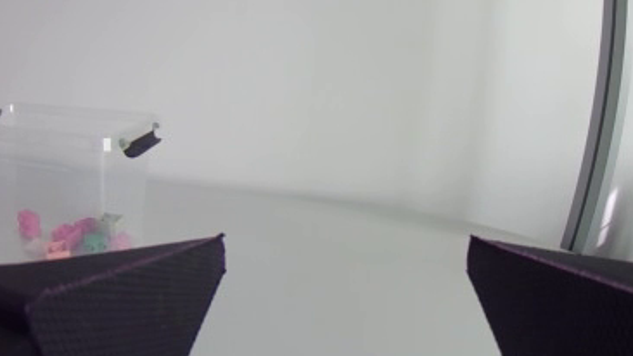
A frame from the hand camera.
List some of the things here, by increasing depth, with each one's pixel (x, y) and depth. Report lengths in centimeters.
1. pink toy: [28, 222]; 32.5 cm
2. green object: [92, 242]; 34.6 cm

